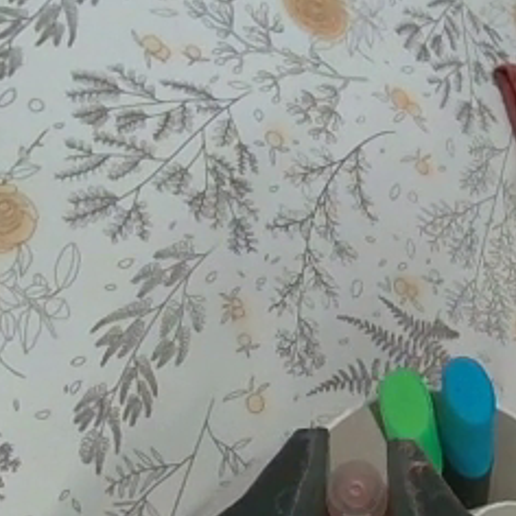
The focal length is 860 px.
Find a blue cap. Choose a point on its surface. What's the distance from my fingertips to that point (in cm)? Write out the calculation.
Where the fingertips would meet: pixel (355, 452), depth ≈ 14.9 cm
Blue cap: pixel (464, 407), depth ≈ 25.9 cm
Forward = object depth - fingertip depth = 25.9 - 14.9 = 11.0 cm
Right of the fingertips ≈ 3.2 cm
Down from the fingertips ≈ 0.0 cm
Straight-line distance = √(forward² + right² + down²) = √(11.0² + 3.2² + 0.0²) = 11.5 cm
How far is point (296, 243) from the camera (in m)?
0.396
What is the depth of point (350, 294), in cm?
40.3
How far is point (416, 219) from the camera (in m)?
0.444
